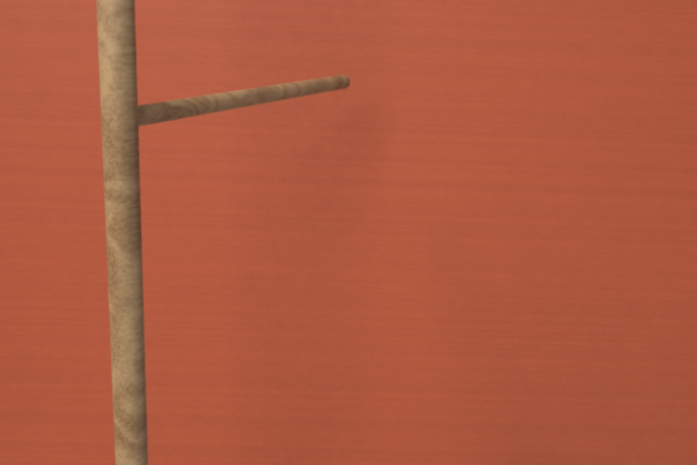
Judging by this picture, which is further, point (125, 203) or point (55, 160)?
point (55, 160)

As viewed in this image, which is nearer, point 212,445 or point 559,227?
point 559,227

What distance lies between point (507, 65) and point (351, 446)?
0.866ft

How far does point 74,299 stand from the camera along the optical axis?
49.4cm

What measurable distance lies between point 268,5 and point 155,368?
237 millimetres

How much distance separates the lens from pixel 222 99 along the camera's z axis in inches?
11.82

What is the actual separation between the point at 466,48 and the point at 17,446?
0.382m

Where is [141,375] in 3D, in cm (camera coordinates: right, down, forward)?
(-7.3, 5.0, 27.9)

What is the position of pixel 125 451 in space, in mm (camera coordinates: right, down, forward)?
(-80, 78, 283)

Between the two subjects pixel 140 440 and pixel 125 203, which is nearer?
pixel 125 203

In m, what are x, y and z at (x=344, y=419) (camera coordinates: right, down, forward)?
(-0.003, 0.123, 0.522)

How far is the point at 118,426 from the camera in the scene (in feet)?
0.924

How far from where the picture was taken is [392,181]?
47.9 centimetres

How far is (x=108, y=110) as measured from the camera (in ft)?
0.823

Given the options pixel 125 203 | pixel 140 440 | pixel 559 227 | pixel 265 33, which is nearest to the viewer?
pixel 125 203

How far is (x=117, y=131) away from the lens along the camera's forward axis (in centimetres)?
25.2

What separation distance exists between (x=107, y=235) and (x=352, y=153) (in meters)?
0.231

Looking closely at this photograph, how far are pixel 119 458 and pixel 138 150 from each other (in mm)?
112

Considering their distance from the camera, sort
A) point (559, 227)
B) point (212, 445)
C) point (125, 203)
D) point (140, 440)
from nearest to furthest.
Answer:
point (125, 203), point (140, 440), point (559, 227), point (212, 445)

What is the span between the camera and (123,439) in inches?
11.11

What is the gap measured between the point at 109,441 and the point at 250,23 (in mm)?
284

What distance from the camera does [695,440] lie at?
0.534m

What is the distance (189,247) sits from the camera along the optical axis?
0.487m
